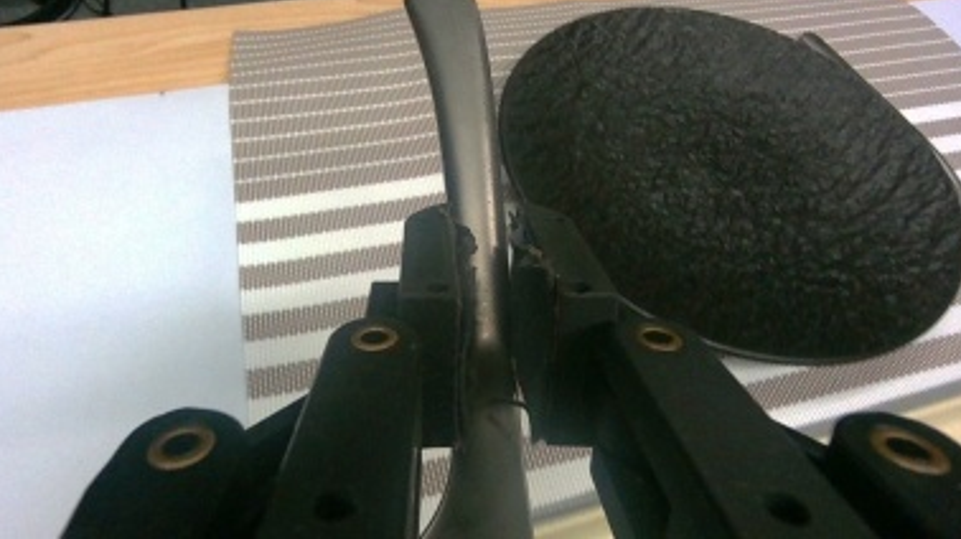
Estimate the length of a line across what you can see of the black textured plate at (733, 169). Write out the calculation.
Physical span ≈ 20.6 cm
Edges: (571, 23), (907, 342)
Apparent span = √((907 - 571)² + (342 - 23)²) = 463 px
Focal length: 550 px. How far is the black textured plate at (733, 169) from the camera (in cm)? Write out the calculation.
Depth = focal length × physical span / apparent span = 550 × 20.6 / 463 = 24.5 cm
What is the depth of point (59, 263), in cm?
22.4
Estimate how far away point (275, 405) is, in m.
0.199
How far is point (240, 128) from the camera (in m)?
0.271
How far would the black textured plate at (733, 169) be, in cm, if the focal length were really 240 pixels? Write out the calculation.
Depth = focal length × physical span / apparent span = 240 × 20.6 / 463 = 10.7 cm
